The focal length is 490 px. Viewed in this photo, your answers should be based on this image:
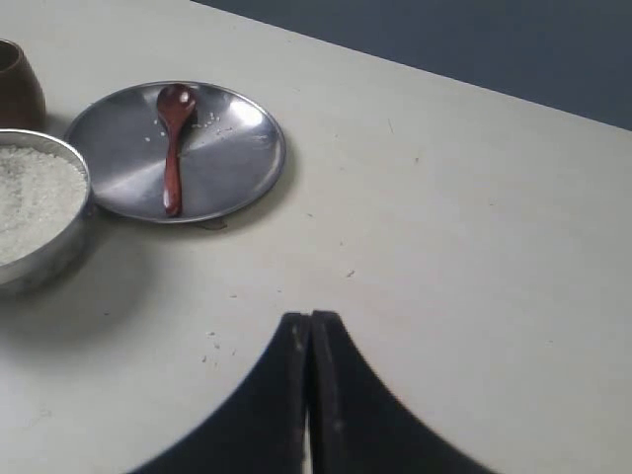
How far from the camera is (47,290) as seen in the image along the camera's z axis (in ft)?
1.177

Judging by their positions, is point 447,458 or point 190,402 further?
point 190,402

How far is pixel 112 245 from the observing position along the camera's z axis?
1.284 feet

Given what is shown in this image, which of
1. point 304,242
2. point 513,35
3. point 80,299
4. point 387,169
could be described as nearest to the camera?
point 80,299

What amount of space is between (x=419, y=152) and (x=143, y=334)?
323 millimetres

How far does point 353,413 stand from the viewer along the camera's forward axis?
0.074 m

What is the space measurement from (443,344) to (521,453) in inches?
3.29

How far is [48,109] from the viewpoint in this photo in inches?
19.48

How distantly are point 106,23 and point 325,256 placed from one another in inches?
17.32

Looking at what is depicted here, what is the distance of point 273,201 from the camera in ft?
1.452

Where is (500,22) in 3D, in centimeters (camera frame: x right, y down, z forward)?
(21.4, -22.4, 56.6)

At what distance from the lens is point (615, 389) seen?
1.167 ft

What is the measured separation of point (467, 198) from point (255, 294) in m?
0.232

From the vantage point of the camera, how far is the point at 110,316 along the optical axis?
0.350 metres

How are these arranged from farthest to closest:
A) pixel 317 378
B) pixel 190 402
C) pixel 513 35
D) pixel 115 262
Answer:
pixel 513 35 > pixel 115 262 > pixel 190 402 > pixel 317 378

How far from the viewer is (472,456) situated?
0.313 meters

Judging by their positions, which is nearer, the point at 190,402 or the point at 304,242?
the point at 190,402

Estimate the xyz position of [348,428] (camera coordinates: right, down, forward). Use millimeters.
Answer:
(5, 30, 70)

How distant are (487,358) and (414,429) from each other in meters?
0.320

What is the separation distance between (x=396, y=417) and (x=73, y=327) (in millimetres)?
326

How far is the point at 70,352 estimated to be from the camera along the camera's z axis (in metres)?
0.330

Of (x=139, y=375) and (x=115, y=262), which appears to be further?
(x=115, y=262)

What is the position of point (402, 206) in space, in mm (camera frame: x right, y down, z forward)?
(83, -9, 457)
